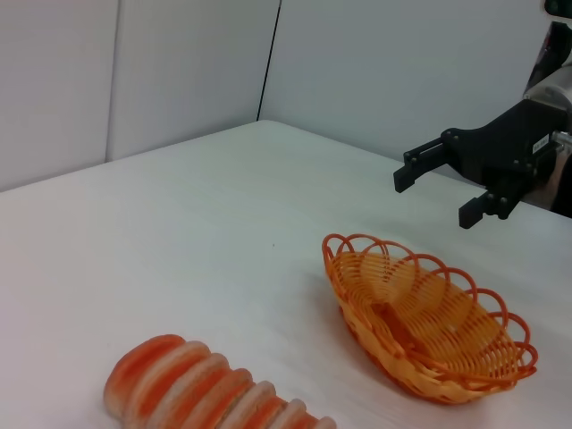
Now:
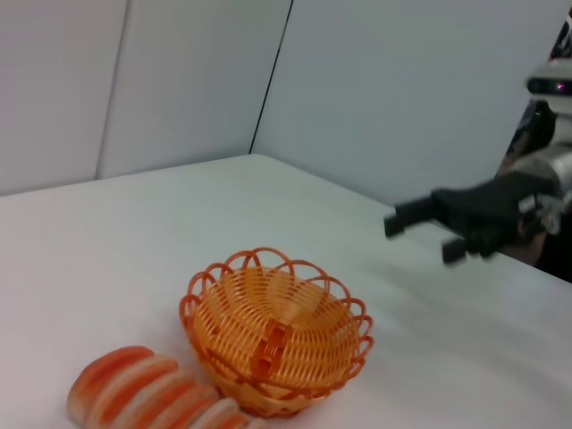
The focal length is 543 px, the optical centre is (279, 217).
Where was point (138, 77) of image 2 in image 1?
[138, 52]
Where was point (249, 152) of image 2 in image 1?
[257, 119]
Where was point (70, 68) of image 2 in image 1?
[68, 49]
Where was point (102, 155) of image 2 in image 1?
[109, 136]
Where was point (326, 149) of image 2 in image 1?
[335, 109]
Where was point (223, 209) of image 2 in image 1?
[237, 181]
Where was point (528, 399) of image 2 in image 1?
[561, 352]
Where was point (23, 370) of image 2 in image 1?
[56, 366]
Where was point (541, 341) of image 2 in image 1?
[569, 290]
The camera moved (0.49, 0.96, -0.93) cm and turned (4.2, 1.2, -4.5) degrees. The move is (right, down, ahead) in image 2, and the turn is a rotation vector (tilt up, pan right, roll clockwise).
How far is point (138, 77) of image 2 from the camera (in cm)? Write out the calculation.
Match in image 1: (138, 52)
Lens distortion: small
With the camera's turn undone = (138, 52) rotated by (-4.2, -1.2, 4.5) degrees = (140, 83)
Disparity in y = 83 − 77 = 6 px, too small to triangulate
Depth by eye ≈ 59.7 cm
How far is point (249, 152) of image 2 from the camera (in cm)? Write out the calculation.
Match in image 1: (257, 119)
Lens distortion: small
With the camera's turn undone = (257, 119) rotated by (-4.2, -1.2, 4.5) degrees = (252, 158)
Disparity in y = 158 − 152 = 6 px, too small to triangulate
Depth by eye ≈ 94.5 cm
